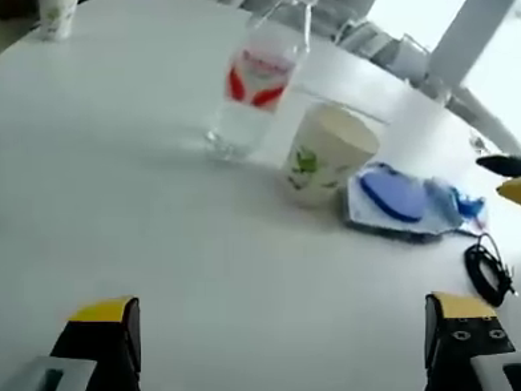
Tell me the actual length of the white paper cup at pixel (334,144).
94 mm

